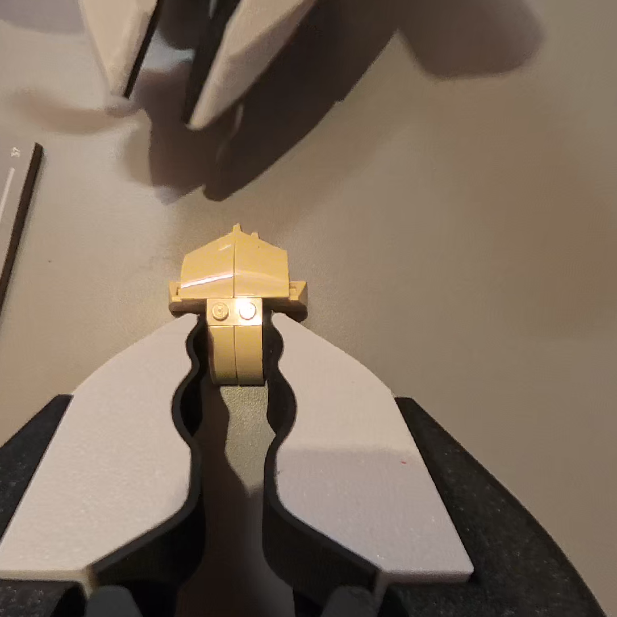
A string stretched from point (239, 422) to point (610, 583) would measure 0.117 m.
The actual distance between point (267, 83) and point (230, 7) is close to 0.052 m.
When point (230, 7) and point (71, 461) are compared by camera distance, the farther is point (230, 7).
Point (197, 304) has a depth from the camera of 0.136 m.
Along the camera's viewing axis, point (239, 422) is 0.140 m out.
